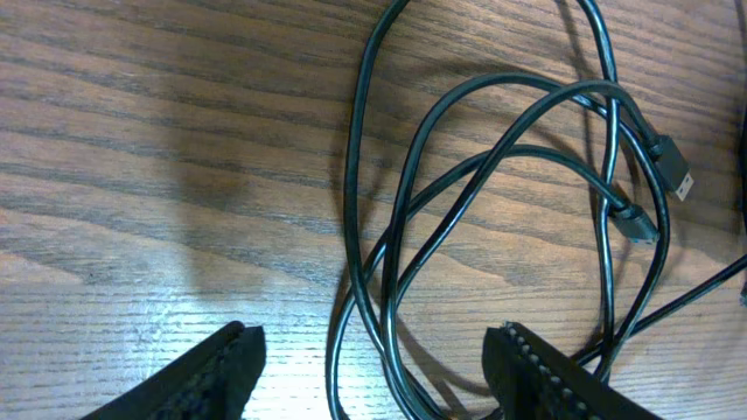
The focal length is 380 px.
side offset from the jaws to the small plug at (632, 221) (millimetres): 118 to the right
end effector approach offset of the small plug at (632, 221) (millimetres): 82
